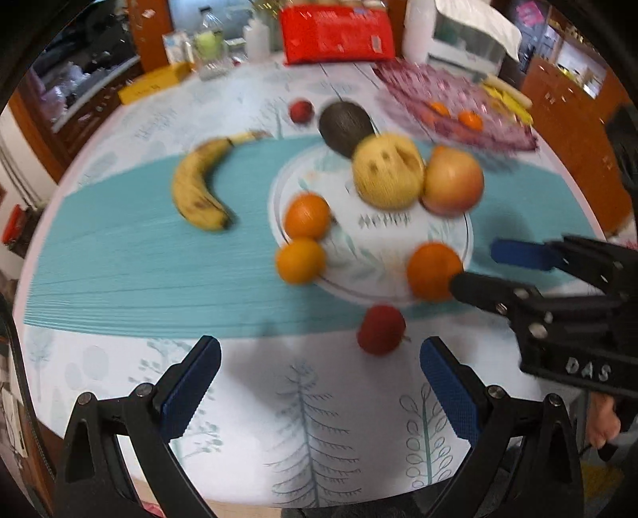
which one is more distant the spot at 302,435 or the spot at 279,220
the spot at 279,220
Camera distance of the spot at 116,323? Round it.
about 16 cm
Tell me how far it is between the spot at 142,316 and the spot at 302,435. Round it.
about 16 cm
